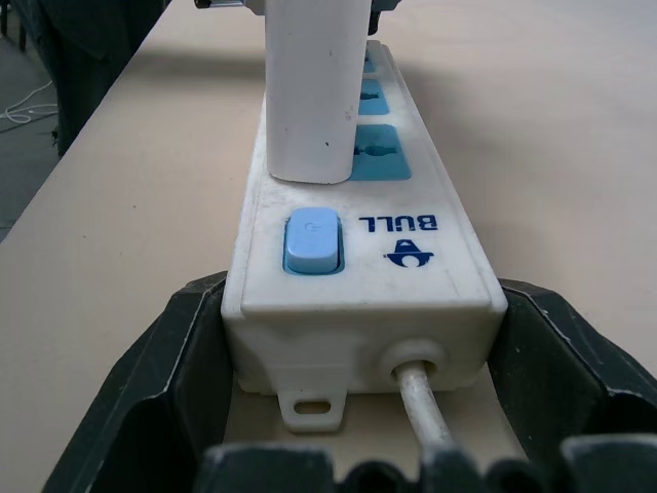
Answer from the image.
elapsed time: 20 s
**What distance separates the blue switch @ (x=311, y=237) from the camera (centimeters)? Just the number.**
8.6

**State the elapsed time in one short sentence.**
The elapsed time is 20 seconds.

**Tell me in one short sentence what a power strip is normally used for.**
It is used to plug several electrical devices into one power source.

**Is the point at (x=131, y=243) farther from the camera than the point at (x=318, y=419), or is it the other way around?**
point at (x=131, y=243)

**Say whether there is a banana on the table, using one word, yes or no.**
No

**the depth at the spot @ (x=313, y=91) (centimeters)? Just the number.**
9.4

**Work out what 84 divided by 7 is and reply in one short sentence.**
84 divided by 7 is 12.

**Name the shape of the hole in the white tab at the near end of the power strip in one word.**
Oval

